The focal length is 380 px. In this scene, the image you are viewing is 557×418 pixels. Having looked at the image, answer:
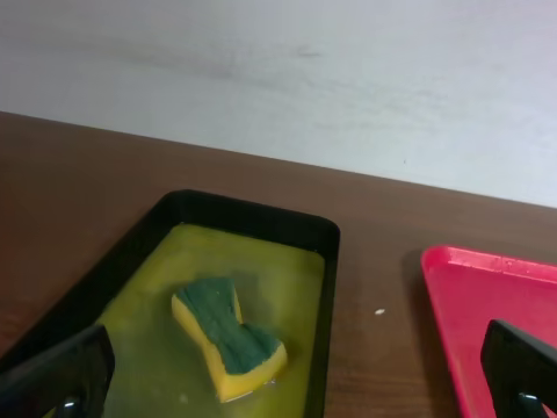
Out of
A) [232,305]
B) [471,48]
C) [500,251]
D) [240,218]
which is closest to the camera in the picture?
[232,305]

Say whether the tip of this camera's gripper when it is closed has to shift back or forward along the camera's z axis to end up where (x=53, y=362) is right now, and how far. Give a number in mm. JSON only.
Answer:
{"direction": "back", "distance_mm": 20}

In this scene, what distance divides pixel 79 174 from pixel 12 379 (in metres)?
0.483

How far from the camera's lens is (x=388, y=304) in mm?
359

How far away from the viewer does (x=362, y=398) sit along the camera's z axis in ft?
0.888

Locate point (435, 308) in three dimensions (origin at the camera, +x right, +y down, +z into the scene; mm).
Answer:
(145, 91, 338)

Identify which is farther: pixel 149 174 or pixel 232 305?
pixel 149 174

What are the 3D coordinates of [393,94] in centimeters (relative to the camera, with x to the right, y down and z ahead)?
(17.4, -17.2, 55.6)

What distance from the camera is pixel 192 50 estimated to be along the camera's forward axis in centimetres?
56.1

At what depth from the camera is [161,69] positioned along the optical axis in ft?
1.903

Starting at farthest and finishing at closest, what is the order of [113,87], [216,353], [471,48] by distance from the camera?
[113,87], [471,48], [216,353]

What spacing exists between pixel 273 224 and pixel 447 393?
225 mm

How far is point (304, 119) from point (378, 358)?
1.285 feet

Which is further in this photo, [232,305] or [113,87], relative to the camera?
[113,87]

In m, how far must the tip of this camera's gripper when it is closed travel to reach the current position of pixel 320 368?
0.184

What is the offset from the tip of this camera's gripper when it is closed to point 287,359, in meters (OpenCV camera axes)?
(0.002, 0.081, 0.193)

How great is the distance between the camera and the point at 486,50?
0.511m

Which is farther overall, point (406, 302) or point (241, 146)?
point (241, 146)

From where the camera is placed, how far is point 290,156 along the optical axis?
2.046 ft

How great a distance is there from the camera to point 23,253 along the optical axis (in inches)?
14.11

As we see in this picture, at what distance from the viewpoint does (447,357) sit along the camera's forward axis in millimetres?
293

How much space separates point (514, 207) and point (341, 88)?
1.123ft

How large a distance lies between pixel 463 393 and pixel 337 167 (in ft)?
1.354

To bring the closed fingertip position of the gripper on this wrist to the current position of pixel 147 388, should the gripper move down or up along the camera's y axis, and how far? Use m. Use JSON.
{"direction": "down", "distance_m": 0.086}

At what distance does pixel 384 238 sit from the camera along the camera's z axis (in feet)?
1.508

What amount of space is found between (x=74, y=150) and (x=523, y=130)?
67.1 cm

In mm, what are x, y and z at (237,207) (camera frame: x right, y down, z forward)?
(-44, -2, 411)
